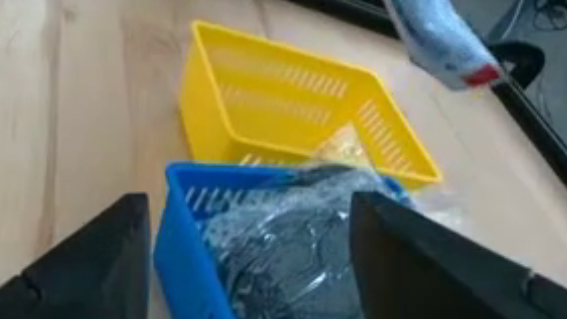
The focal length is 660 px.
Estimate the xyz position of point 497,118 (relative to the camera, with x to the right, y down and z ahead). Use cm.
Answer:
(21.5, -4.4, 70.7)

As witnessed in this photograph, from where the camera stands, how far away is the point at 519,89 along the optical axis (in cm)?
75.2

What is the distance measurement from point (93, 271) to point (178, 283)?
22.6 cm

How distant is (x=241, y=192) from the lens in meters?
0.317

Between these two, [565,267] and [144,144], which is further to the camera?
[565,267]

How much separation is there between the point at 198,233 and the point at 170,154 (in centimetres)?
12.6

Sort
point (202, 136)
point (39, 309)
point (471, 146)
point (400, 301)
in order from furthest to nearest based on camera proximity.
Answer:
point (471, 146) → point (202, 136) → point (400, 301) → point (39, 309)

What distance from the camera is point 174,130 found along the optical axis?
0.411 metres

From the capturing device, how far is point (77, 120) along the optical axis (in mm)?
370

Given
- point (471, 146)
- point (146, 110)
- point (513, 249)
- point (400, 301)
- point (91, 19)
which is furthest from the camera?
point (471, 146)

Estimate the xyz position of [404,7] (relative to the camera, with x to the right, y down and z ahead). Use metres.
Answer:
(0.053, -0.068, 0.298)

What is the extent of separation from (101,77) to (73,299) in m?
0.365

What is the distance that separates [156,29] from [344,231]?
0.857ft

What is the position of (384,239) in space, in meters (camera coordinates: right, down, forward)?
(0.013, 0.011, 0.095)

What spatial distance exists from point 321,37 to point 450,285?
57.4 centimetres

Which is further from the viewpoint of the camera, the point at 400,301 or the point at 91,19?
the point at 91,19

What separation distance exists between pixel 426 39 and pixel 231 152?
11.3cm

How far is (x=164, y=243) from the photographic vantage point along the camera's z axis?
0.996ft

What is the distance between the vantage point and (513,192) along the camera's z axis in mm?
596

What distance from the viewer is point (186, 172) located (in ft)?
0.969

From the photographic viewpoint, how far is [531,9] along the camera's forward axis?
303.4 cm

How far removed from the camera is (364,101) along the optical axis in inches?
18.57

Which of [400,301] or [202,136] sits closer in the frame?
[400,301]
